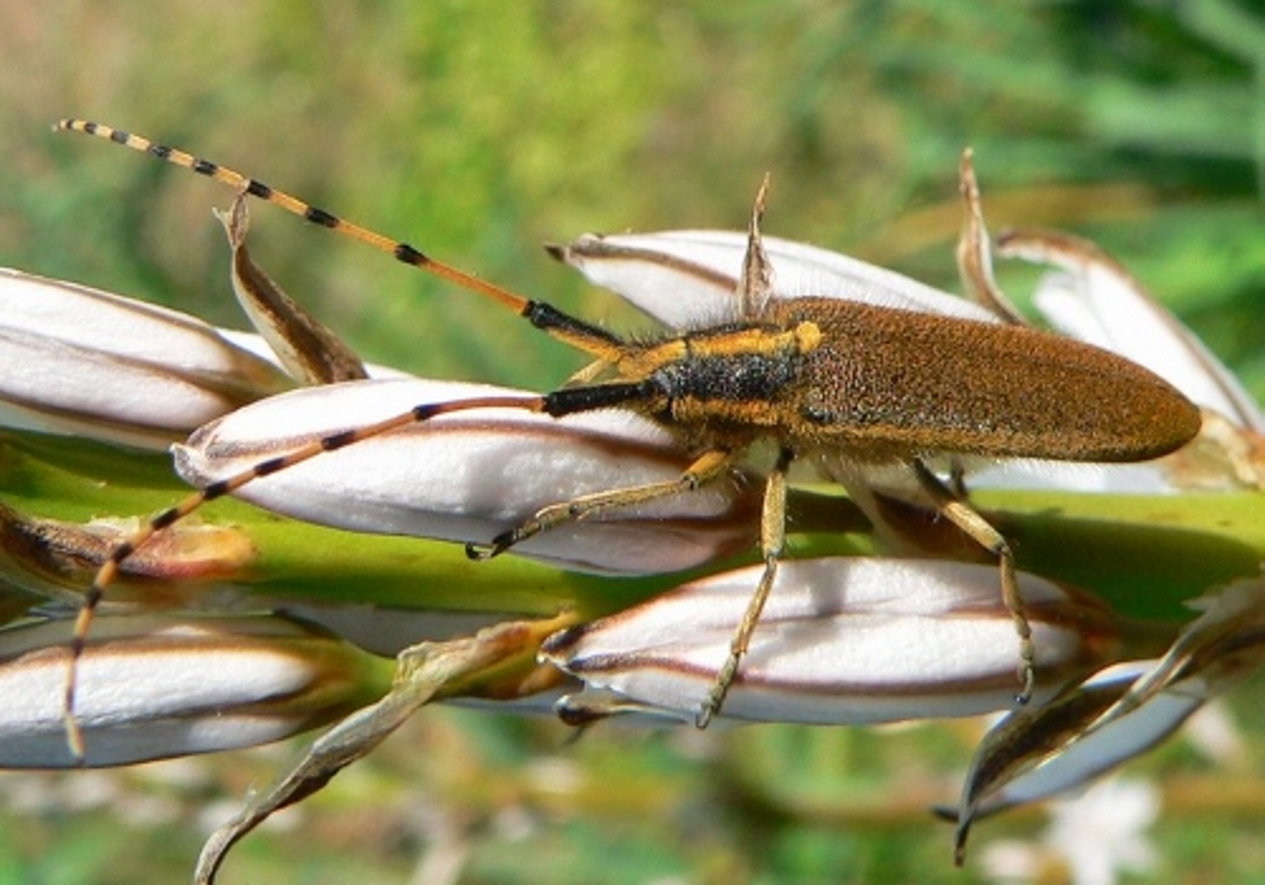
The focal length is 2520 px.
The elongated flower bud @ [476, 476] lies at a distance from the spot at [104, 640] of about 11 millimeters.
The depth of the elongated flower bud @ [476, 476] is 67 millimeters.
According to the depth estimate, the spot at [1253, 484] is 78 millimeters from the camera.
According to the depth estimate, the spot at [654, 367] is 73 millimeters from the camera.
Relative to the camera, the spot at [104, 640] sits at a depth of 67 millimeters.
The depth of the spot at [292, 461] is 64 millimeters.
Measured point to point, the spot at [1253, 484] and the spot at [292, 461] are 31 millimeters apart.
